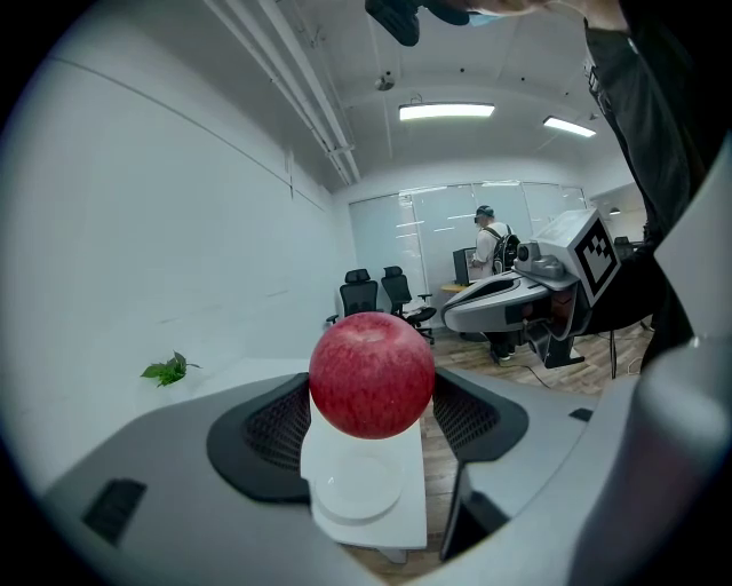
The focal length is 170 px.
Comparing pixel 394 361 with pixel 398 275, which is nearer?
pixel 394 361

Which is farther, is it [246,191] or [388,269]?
[388,269]

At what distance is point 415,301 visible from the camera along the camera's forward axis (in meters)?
2.545

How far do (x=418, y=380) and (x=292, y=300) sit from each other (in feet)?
5.049

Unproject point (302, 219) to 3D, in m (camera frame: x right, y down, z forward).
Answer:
(-0.722, -0.784, 1.786)

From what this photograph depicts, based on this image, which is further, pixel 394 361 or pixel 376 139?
pixel 376 139

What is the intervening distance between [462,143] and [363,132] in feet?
5.919

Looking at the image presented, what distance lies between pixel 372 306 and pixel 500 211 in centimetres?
281.0

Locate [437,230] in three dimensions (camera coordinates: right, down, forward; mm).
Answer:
(1176, -984, 2693)

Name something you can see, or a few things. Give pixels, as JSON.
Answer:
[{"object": "white plate", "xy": [358, 486]}]

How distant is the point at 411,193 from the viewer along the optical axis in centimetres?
266.5

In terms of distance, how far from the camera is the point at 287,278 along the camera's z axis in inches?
56.04

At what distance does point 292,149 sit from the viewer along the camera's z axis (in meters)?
1.586

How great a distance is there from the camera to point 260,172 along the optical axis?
3.632ft

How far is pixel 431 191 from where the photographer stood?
260.8 centimetres

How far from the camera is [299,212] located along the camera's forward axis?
1.712 m

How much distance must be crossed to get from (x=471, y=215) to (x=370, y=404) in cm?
333.7

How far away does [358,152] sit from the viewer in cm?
263.7
